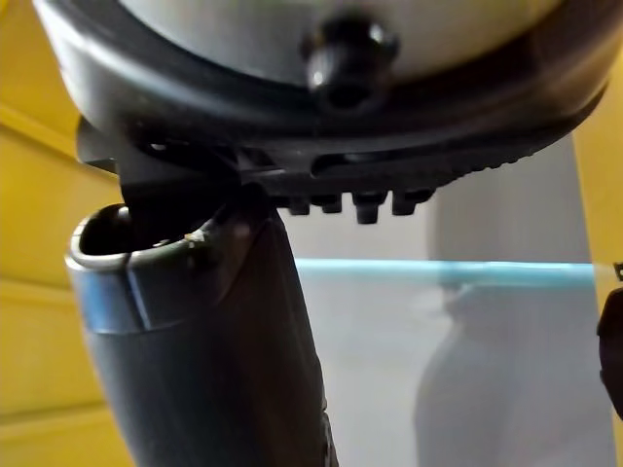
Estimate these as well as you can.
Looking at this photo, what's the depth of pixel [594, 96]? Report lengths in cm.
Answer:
Pixel [594, 96] has a depth from the camera of 7cm.
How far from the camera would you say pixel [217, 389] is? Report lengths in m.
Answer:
The distance from the camera to pixel [217, 389] is 0.06m.
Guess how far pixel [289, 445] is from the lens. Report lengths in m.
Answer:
Looking through the camera, pixel [289, 445] is about 0.08m away.
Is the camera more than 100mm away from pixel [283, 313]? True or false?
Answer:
False.
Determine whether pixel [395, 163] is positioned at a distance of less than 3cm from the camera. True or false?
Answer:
False.
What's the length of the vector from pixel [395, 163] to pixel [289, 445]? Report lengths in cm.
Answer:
The Euclidean distance from pixel [395, 163] to pixel [289, 445] measures 8cm.
